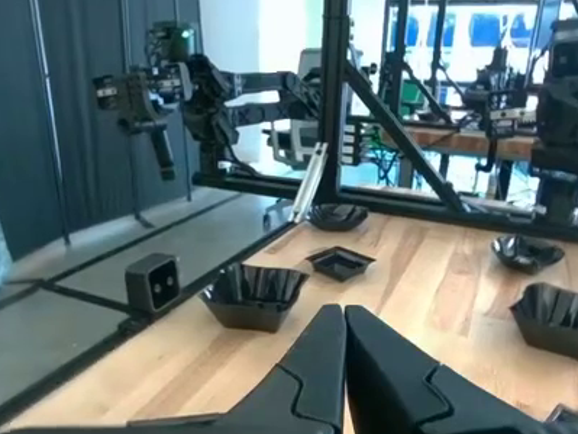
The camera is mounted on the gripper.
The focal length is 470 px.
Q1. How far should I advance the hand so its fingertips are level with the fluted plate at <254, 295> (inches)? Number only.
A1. 13.1

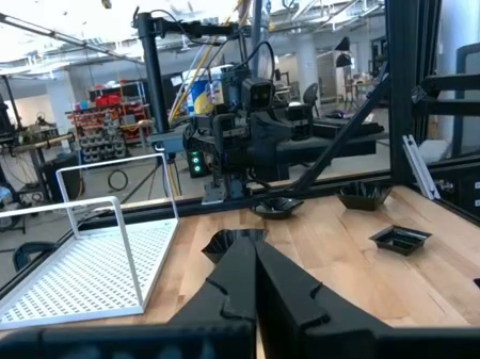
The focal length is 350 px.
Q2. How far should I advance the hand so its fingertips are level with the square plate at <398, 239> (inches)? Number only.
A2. 10.2

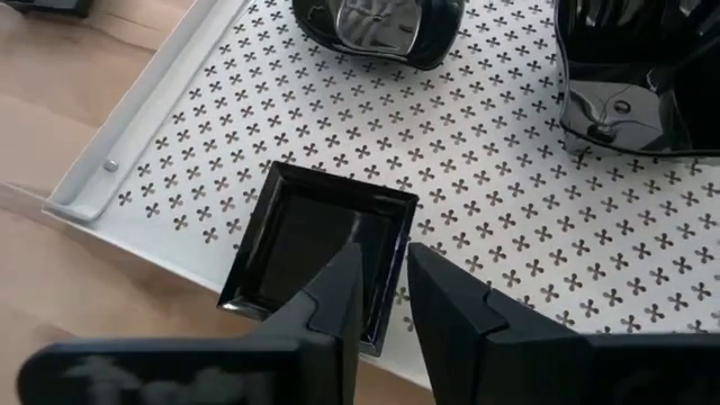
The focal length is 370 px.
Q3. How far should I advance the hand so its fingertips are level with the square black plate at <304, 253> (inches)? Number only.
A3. 1.4

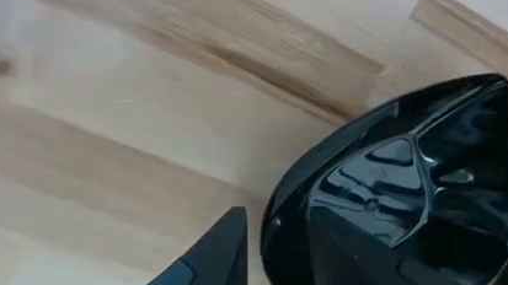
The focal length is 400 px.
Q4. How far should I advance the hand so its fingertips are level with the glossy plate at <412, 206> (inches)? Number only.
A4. 0.4

